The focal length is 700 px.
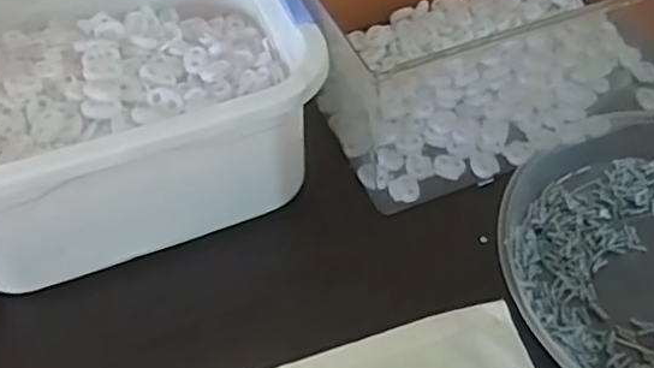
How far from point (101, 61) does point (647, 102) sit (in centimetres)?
39.8

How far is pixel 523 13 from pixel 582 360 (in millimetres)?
308

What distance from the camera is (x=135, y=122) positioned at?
42.2cm

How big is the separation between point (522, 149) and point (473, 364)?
176 millimetres

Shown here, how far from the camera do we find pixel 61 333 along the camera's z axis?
19.74 inches

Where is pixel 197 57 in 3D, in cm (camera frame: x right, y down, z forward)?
(-8.3, -8.3, 46.4)

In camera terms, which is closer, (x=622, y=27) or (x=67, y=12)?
(x=67, y=12)

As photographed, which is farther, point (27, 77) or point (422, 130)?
point (422, 130)

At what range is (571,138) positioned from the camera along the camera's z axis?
50.8cm

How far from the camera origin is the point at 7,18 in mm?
482

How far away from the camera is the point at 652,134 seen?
49.8cm

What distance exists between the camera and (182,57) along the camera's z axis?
0.463 metres

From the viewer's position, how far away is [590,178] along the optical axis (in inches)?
19.10

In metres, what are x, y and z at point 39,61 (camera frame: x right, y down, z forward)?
(-0.177, -0.076, 0.454)

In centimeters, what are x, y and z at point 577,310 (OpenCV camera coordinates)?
(15.3, 7.7, 41.8)

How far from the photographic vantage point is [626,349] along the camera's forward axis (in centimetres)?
40.4

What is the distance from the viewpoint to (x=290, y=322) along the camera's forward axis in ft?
1.741

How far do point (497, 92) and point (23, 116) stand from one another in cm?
32.8

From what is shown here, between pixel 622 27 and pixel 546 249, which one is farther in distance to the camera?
pixel 622 27

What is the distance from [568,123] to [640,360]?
0.631 feet

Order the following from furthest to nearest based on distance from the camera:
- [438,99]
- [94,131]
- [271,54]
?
1. [438,99]
2. [271,54]
3. [94,131]

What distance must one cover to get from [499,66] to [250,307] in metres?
0.266

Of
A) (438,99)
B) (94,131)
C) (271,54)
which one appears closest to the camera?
(94,131)
